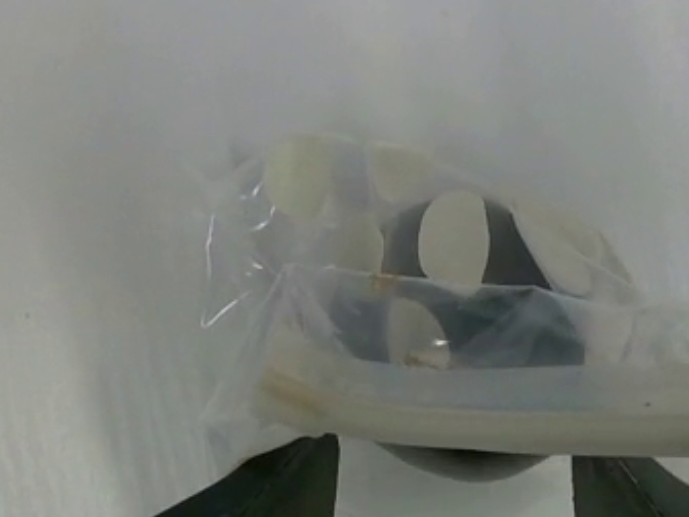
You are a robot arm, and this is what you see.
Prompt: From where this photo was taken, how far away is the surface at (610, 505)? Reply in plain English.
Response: The range from the camera to the surface at (610, 505) is 10.7 cm.

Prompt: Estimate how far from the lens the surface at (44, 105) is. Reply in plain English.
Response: The depth at the surface at (44, 105) is 20.4 cm.

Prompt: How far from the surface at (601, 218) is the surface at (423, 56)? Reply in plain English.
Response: Measured in 3D, the distance from the surface at (423, 56) to the surface at (601, 218) is 6.7 cm.

